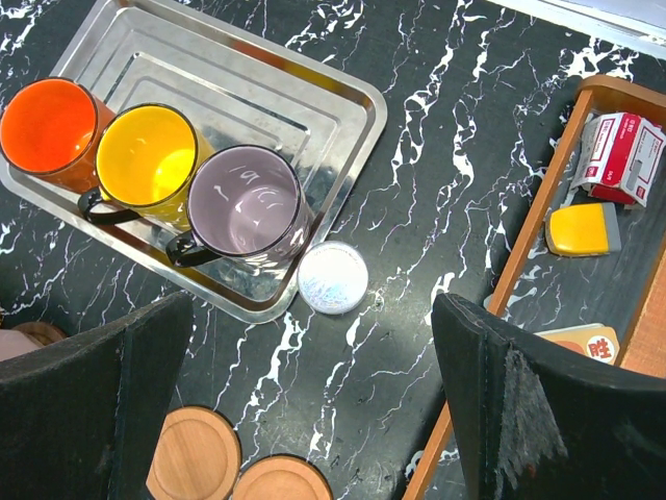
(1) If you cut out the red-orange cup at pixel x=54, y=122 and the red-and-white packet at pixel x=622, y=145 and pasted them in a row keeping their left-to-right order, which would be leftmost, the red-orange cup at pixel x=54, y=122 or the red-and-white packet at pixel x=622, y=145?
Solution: The red-orange cup.
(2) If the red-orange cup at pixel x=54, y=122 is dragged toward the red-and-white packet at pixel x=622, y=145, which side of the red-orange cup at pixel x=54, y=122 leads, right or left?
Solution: Right.
